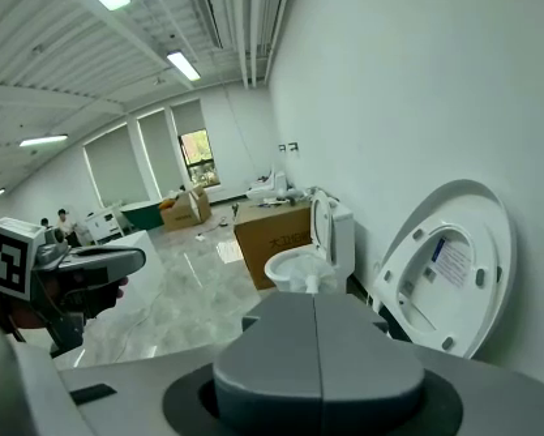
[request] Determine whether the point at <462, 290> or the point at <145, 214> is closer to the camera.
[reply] The point at <462, 290>.
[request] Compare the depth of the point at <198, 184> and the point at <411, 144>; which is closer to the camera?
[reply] The point at <411, 144>.
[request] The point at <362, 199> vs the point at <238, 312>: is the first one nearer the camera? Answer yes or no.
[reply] Yes.
